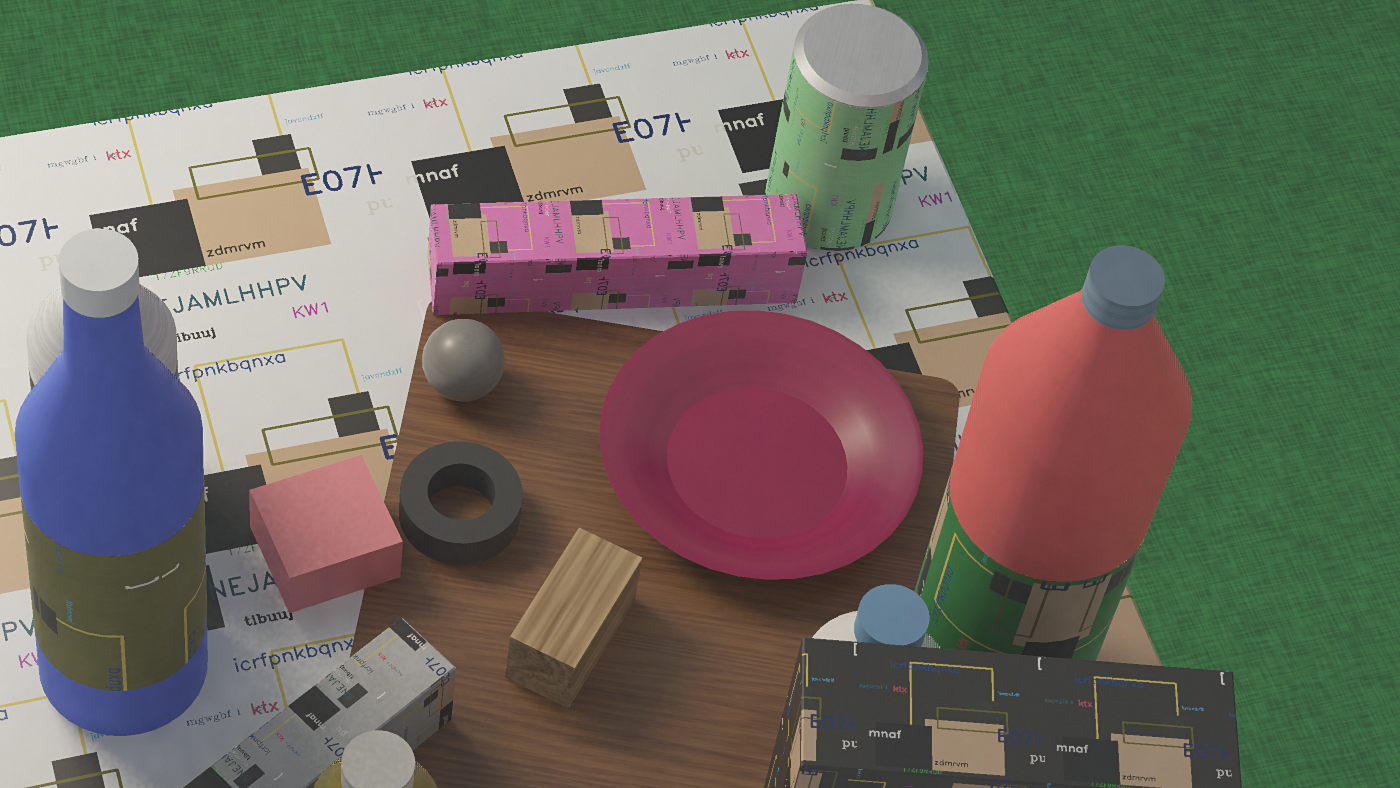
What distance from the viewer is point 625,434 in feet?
5.26

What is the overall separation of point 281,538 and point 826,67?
0.35m

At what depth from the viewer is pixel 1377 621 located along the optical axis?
2624 mm

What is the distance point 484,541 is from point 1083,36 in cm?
150.7

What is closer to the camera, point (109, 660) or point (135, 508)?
point (135, 508)

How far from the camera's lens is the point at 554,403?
64.18 inches

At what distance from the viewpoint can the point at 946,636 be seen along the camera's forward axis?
1482mm

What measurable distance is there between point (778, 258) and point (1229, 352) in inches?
46.59

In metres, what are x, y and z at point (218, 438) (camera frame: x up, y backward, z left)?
(-0.021, -1.598, 0.230)

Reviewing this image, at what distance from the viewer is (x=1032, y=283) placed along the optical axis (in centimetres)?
278.2

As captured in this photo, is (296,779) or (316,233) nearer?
(296,779)

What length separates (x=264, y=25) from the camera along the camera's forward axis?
285.4 cm

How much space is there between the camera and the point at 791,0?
9.634 feet

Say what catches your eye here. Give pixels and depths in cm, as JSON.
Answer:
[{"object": "block", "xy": [573, 617], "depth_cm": 151.8}, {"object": "plate", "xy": [761, 444], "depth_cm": 162.4}]

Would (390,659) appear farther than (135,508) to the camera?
Yes

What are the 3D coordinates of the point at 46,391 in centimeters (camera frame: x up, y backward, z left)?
(0.1, -133.9, 26.1)

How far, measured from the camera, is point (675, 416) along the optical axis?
1.63m

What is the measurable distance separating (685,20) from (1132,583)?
65.6 cm
